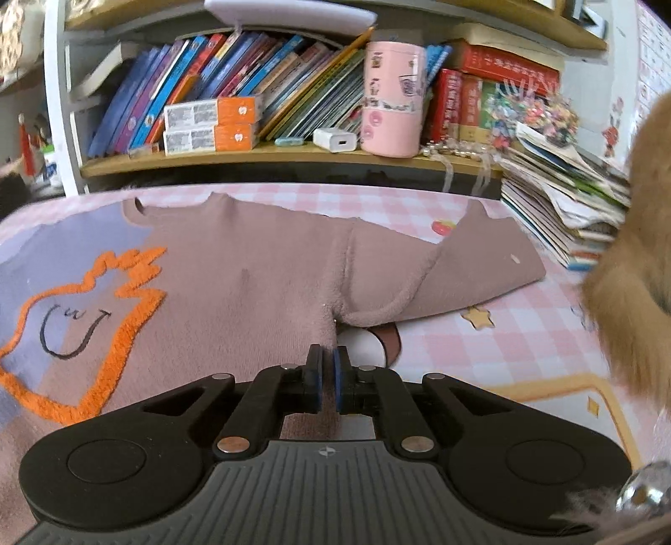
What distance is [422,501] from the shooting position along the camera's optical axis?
40 millimetres

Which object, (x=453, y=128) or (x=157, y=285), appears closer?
(x=157, y=285)

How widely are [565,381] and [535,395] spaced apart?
3.2 cm

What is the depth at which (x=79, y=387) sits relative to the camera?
13.5cm

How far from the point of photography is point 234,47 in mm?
372

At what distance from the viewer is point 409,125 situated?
373mm

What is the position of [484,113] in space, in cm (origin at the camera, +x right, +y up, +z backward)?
(29.9, 30.8, -47.0)

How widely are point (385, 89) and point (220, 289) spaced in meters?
0.325

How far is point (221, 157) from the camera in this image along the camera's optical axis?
0.417 meters

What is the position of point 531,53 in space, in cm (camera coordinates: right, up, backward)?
(35.3, 38.3, -33.7)

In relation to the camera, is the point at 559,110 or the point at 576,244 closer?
the point at 576,244

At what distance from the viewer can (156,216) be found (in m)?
0.311

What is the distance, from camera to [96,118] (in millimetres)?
427

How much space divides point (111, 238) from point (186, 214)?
3.52 inches

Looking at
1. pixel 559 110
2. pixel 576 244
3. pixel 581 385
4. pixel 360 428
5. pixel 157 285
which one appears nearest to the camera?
pixel 360 428

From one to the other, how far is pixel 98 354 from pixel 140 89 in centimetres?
48.0

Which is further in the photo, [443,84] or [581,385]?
[443,84]

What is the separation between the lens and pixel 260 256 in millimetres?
233

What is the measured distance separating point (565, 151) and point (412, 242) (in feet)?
0.740

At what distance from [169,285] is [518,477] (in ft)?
0.778

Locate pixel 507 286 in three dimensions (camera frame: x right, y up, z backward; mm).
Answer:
(154, -6, -231)

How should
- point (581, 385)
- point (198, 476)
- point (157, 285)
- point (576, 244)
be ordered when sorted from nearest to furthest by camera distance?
1. point (198, 476)
2. point (581, 385)
3. point (157, 285)
4. point (576, 244)

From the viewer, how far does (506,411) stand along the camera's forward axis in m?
0.060
